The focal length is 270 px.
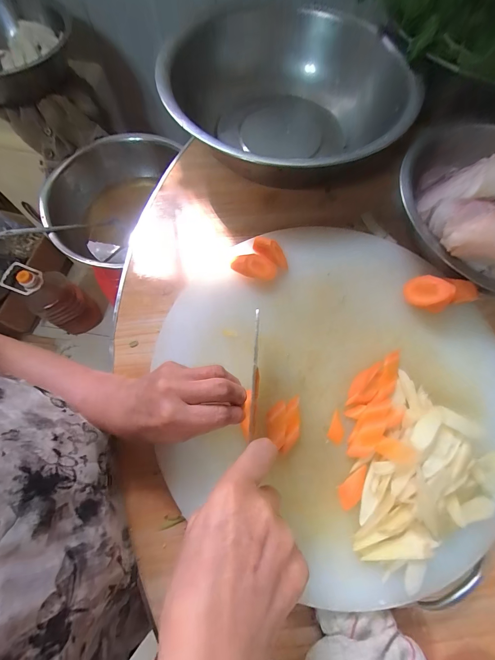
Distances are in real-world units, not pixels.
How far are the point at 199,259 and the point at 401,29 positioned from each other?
45.6 centimetres

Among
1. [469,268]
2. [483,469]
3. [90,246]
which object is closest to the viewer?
[483,469]

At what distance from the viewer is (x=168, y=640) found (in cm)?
14.5

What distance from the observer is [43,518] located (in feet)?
0.633

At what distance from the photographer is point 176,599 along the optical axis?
0.510ft

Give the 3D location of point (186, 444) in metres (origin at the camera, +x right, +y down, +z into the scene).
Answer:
(-0.062, 0.117, 0.280)

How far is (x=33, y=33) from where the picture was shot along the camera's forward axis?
1.893 feet

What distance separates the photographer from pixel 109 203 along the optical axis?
73.1 cm

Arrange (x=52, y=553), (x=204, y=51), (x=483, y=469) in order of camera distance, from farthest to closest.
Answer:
(x=204, y=51), (x=483, y=469), (x=52, y=553)

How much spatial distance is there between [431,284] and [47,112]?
2.685 ft

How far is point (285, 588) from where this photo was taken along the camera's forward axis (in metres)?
0.167

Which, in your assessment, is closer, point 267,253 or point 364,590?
point 364,590

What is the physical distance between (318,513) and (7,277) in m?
1.020

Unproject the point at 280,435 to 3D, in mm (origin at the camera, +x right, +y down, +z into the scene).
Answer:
(35, 111, 291)

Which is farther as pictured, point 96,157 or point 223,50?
point 96,157

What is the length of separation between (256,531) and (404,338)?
0.871 ft

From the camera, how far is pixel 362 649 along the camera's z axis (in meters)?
0.238

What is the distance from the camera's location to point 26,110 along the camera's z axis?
59.6cm

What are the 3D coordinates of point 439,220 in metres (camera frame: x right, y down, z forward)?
(0.224, -0.127, 0.320)

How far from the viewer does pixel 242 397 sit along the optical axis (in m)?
0.269

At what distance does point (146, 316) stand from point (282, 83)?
1.655 feet

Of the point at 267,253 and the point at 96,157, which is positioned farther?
the point at 96,157

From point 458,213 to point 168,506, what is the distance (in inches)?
17.99
